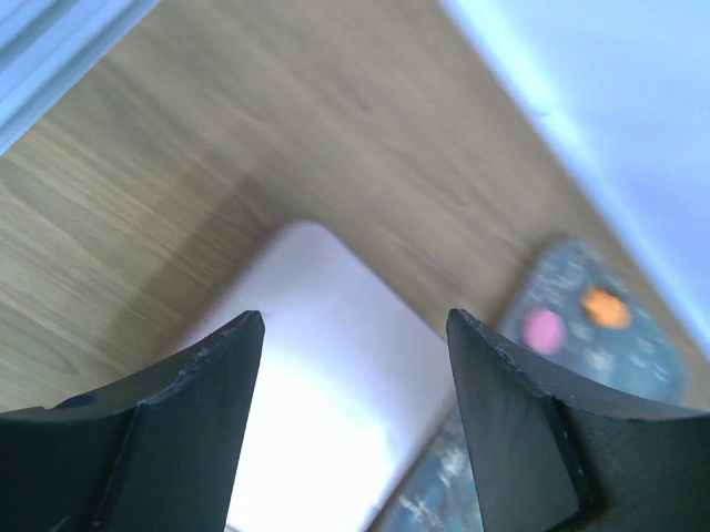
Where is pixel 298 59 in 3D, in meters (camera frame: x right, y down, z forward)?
(-0.047, -0.163, 0.335)

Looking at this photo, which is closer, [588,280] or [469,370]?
[469,370]

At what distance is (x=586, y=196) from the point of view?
484 mm

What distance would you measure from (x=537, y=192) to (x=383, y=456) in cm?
30.6

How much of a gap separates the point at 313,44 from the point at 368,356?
0.245 meters

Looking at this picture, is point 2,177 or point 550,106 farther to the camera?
point 550,106

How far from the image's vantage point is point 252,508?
0.911 feet

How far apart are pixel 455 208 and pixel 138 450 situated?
0.372 metres

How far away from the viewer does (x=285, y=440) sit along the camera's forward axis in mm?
284

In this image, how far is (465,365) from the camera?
0.424 feet

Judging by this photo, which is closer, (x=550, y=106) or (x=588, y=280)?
(x=550, y=106)

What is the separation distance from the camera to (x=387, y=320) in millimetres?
312

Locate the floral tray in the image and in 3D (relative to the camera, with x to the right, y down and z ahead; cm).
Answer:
(650, 360), at (37.0, 11.6, 54.4)

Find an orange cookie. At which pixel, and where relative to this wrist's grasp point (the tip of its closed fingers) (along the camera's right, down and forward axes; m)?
(604, 307), offset (0.278, 0.026, 0.335)

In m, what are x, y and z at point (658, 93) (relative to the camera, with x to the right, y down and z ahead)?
(0.244, -0.143, 0.350)

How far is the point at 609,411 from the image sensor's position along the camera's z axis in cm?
6.4

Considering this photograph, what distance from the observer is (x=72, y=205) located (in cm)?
27.9

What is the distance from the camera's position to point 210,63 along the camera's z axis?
309 mm

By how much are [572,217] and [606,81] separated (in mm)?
152

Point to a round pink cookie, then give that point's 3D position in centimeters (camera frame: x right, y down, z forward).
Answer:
(541,329), at (19.2, 6.4, 45.2)
